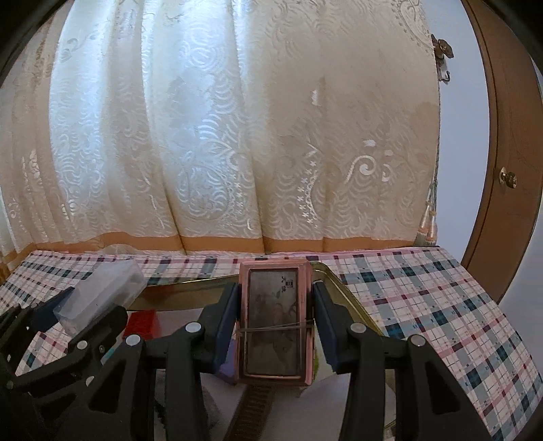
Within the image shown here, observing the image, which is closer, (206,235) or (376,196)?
(376,196)

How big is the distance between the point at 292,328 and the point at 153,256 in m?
0.34

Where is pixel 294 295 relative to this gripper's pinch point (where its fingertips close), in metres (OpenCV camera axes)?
(0.010, -0.002, -0.018)

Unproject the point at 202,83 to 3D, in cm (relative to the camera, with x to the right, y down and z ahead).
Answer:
(-9.4, -19.9, 21.2)

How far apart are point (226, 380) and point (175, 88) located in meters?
0.35

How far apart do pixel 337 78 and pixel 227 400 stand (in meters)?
0.38

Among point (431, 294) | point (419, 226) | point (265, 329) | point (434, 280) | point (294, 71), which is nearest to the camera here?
point (265, 329)

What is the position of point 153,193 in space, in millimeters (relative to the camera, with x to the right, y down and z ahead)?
(-195, -65, 295)

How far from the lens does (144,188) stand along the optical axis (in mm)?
286

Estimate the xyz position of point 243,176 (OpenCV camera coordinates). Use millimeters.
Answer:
(-43, -81, 287)

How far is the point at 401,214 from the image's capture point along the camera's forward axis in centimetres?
32.5

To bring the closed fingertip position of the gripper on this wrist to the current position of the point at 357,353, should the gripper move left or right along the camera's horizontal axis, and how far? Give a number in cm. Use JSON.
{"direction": "right", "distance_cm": 3.0}

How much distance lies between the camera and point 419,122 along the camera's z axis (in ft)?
0.77

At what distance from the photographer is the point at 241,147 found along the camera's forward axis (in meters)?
0.27

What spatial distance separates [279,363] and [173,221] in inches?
12.33

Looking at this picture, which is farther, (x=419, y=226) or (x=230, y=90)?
(x=419, y=226)

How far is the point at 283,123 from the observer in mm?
259

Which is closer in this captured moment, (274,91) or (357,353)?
(357,353)

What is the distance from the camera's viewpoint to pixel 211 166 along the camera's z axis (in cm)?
27.5

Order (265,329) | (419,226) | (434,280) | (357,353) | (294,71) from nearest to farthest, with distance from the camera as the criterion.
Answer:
(357,353)
(265,329)
(294,71)
(434,280)
(419,226)

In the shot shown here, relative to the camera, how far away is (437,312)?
210 mm

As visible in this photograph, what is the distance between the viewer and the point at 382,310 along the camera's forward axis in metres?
0.23

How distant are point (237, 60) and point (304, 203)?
0.769 feet

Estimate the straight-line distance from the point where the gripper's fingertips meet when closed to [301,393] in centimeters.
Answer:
10.7

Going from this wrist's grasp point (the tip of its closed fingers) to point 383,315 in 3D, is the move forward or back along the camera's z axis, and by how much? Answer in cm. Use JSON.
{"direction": "forward", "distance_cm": 9.6}

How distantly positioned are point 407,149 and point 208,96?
0.992 ft

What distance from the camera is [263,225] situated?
0.34 meters
